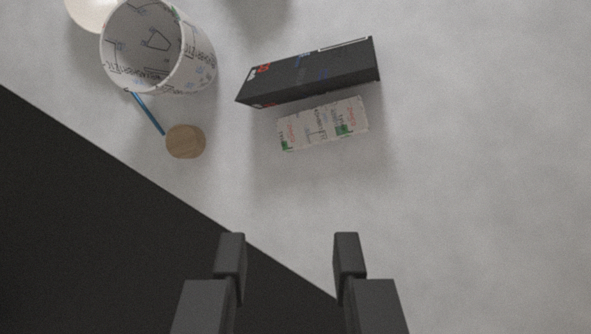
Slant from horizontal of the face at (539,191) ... 0 degrees
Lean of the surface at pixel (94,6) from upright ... 46 degrees
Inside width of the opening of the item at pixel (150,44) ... 90 mm
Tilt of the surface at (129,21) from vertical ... 2 degrees
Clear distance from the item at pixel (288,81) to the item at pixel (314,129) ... 14 mm
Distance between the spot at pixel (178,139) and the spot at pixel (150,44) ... 113 mm
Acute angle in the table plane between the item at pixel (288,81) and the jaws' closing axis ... 11 degrees
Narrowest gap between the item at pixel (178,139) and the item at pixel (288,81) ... 76 mm
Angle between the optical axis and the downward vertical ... 15 degrees
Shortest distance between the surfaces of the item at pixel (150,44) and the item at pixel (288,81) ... 39 mm
